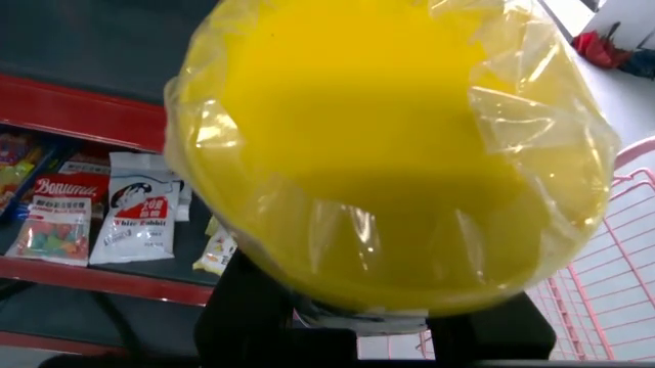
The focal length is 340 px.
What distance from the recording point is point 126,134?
284 mm

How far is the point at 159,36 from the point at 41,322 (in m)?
0.904

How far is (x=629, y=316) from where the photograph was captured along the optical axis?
1.341m

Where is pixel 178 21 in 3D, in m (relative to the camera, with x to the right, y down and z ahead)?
(-0.156, -0.178, 0.364)

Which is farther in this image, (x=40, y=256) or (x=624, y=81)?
(x=624, y=81)

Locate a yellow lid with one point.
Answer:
(379, 153)

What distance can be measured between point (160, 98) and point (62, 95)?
2.93 inches

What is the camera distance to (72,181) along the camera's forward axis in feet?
2.065

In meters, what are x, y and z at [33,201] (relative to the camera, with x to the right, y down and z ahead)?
(-0.515, 0.028, 0.603)

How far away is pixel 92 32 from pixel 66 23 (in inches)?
1.14

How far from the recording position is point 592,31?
2878 millimetres

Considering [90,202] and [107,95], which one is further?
[90,202]

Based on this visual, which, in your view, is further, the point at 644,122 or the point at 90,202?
the point at 644,122

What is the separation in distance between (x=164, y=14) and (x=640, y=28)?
396.1cm

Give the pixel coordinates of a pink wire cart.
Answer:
(614,276)

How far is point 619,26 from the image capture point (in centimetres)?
283.8

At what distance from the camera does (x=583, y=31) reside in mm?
2846

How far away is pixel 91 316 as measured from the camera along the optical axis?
88.2 cm

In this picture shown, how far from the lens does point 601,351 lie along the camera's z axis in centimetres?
63.8
